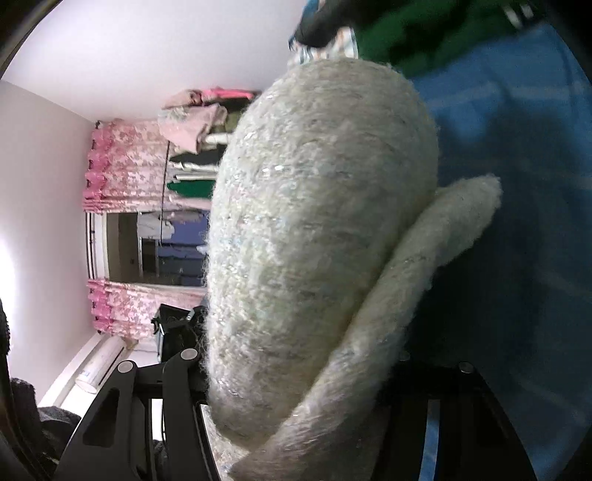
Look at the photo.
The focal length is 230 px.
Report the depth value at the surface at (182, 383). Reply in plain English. The surface at (182, 383) sits 6.5 centimetres from the camera.
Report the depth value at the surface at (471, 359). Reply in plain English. The surface at (471, 359) sits 12.0 centimetres from the camera.
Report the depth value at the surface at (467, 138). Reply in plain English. The surface at (467, 138) sits 15.6 centimetres from the camera.
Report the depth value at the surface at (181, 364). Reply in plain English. The surface at (181, 364) sits 7.6 centimetres from the camera.
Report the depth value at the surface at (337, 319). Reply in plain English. The surface at (337, 319) sits 6.0 centimetres from the camera.
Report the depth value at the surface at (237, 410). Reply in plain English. The surface at (237, 410) sits 6.4 centimetres from the camera.
